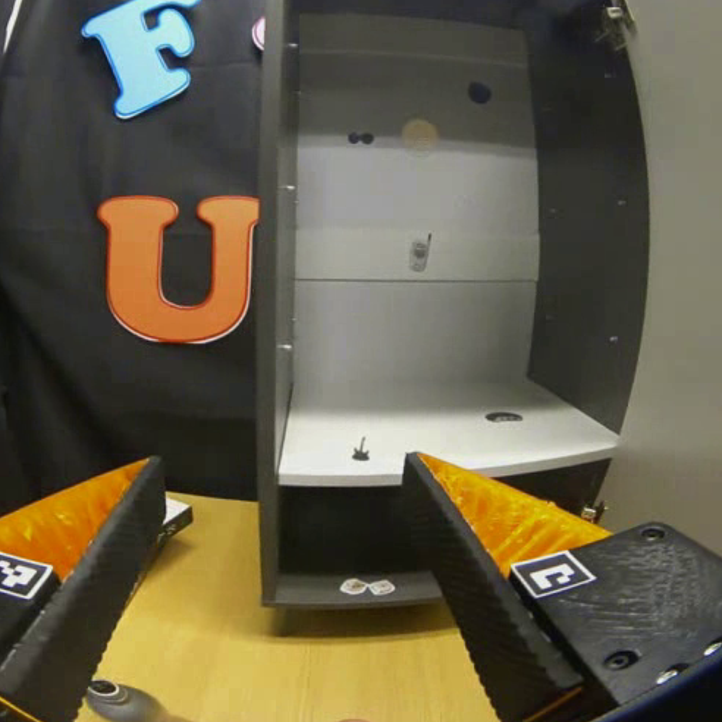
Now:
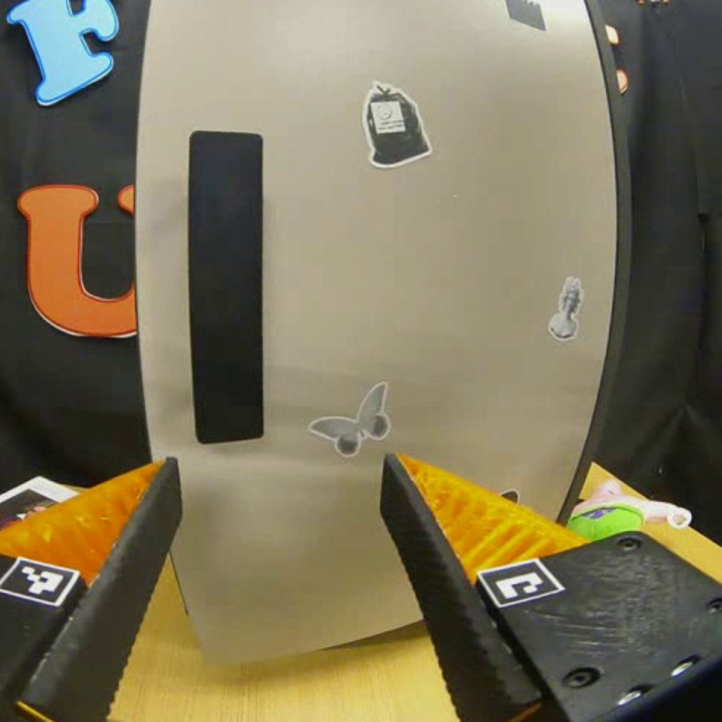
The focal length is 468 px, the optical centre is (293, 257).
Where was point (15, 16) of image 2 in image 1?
[90, 30]
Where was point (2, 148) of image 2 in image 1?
[81, 159]
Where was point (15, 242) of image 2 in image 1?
[95, 251]
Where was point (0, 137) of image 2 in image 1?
[79, 148]
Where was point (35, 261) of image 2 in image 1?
[115, 270]
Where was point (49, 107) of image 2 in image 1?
[127, 120]
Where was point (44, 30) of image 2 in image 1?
[120, 44]
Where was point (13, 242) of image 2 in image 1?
[93, 250]
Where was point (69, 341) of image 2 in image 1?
[147, 346]
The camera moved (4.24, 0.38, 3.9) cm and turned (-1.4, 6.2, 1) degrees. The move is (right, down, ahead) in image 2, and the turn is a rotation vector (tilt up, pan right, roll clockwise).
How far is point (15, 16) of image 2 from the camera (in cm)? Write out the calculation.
Same point in image 1: (90, 30)
Lens distortion: too large to triangulate
Depth by eye ≈ 72.7 cm
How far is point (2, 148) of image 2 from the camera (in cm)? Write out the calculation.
Same point in image 1: (81, 159)
Lens distortion: too large to triangulate
Depth by eye ≈ 73.0 cm
